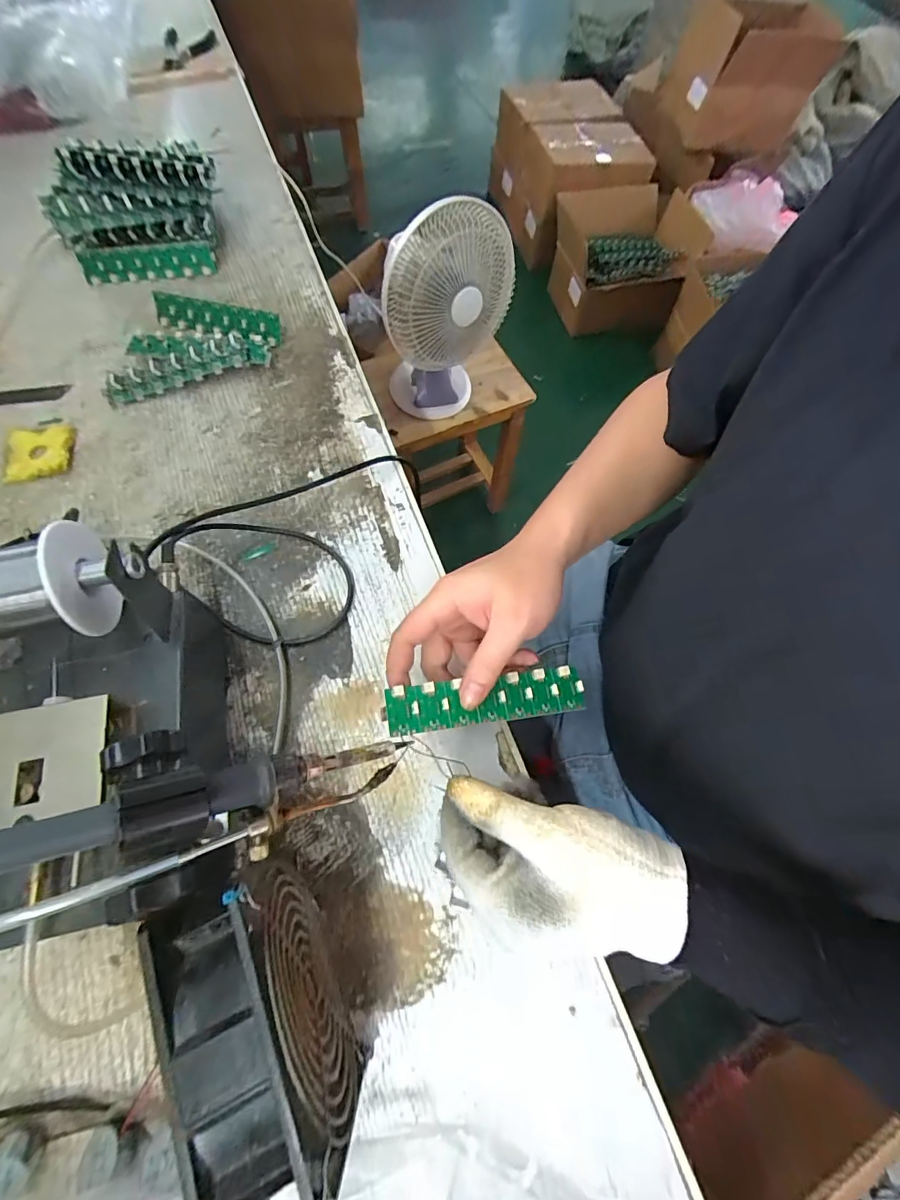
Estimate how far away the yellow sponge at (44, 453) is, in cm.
42.7
